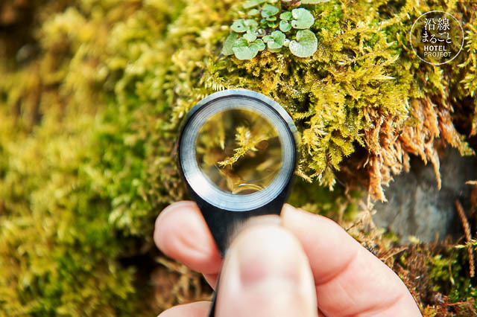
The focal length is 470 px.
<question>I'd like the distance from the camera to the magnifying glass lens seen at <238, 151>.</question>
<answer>about 10.1cm</answer>
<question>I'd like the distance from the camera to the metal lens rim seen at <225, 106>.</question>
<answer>about 9.1cm</answer>
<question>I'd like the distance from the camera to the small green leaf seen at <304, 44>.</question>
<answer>about 9.7cm</answer>
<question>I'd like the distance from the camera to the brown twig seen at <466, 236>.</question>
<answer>about 11.3cm</answer>
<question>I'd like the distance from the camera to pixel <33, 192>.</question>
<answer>about 12.8cm</answer>
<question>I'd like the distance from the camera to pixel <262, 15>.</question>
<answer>about 10.1cm</answer>
